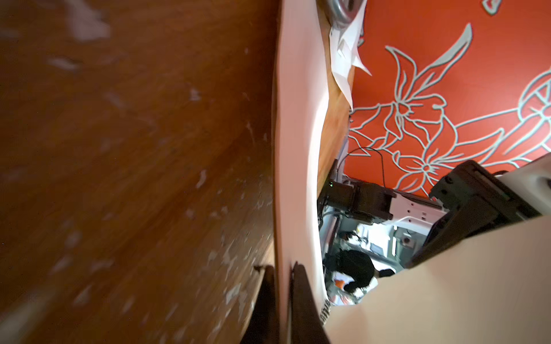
Say the depth of the spot at (x=211, y=113). [centimetres]
The depth is 11.1 centimeters.
Could you estimate how far the spot at (x=240, y=70) is from the camera (centimetres)?
12.4 centimeters.
camera to the spot at (x=439, y=157) distance pls
[centimetres]
About 65.0 centimeters.
Order the spot at (x=440, y=188) and the spot at (x=136, y=107) by distance to the camera: which is closest?
That would be the spot at (x=136, y=107).
In this picture, how far from the camera is the spot at (x=93, y=157) (centimetres)?
About 6.7 centimeters from the camera.
